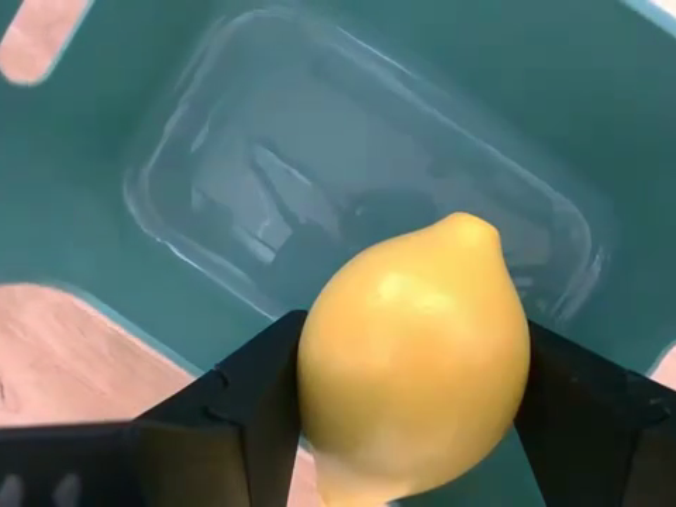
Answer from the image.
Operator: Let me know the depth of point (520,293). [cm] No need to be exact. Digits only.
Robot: 13
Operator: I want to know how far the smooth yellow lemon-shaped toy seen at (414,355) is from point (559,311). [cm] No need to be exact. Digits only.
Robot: 8
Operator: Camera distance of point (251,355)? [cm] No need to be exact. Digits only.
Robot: 8
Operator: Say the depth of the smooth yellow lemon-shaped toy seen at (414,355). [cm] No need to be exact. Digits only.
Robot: 7
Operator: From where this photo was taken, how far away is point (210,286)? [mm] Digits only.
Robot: 138
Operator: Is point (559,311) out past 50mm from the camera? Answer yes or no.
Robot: yes
